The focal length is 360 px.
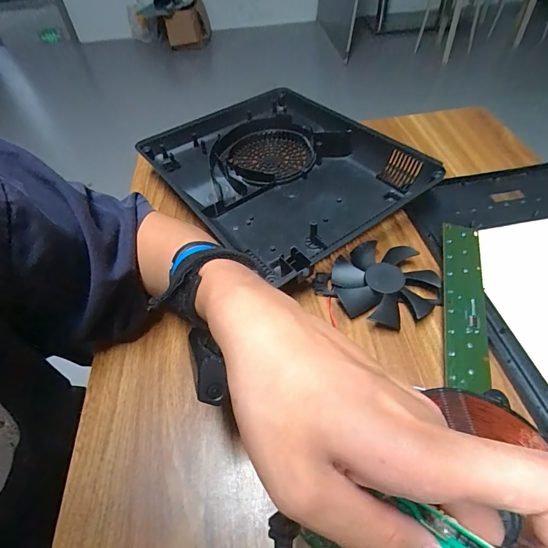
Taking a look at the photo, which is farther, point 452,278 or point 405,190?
point 405,190

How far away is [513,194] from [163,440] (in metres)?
0.501

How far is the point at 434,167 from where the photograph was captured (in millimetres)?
431

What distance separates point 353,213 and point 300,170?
0.358 feet

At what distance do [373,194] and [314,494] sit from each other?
40.0 centimetres

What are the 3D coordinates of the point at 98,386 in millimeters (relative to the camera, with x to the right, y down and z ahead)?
(-166, 106, 340)

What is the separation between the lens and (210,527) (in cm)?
26.3

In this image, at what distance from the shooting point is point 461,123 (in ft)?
1.965

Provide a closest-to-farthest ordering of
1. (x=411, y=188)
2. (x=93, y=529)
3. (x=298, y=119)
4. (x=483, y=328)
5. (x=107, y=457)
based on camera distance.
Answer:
(x=93, y=529) < (x=107, y=457) < (x=483, y=328) < (x=411, y=188) < (x=298, y=119)

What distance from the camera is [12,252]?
245 millimetres

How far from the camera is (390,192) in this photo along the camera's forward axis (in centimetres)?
46.6

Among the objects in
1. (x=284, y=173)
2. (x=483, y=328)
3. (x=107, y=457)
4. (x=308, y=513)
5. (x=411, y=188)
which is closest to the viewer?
(x=308, y=513)

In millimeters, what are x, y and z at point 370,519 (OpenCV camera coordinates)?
(36, 92, 135)

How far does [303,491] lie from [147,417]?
0.226 m

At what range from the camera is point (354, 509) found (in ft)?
0.444

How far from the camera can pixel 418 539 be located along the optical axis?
13.9 centimetres

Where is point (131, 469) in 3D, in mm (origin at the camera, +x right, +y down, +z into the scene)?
(-115, 158, 291)

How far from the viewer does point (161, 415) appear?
1.045 feet

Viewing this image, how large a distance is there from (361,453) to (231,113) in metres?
0.566

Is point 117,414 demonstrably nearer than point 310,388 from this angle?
No

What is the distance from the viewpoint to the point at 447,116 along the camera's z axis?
0.608 meters

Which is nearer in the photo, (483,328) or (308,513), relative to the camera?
(308,513)

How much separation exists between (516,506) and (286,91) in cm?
63.3
